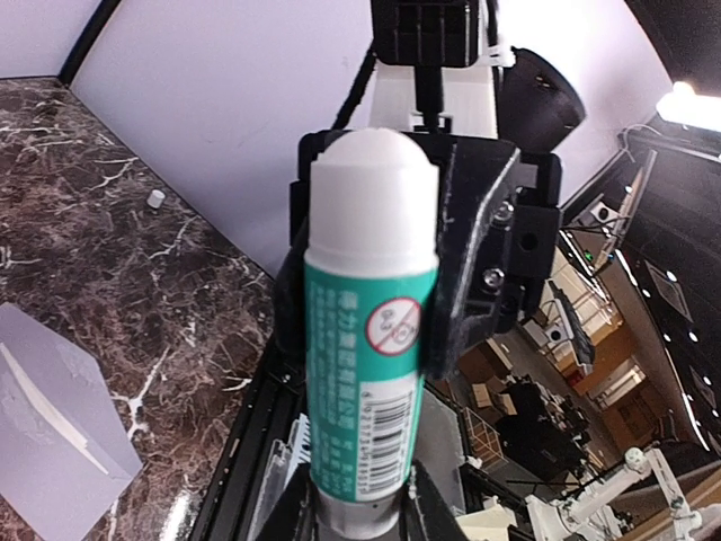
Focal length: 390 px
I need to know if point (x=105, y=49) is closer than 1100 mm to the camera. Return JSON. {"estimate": true}
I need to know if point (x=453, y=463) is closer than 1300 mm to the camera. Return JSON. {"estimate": true}
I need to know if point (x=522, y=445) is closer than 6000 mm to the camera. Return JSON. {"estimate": true}
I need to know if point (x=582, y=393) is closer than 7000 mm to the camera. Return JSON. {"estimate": true}
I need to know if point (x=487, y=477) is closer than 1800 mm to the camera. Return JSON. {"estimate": true}
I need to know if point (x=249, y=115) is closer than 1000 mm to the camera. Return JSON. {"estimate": true}
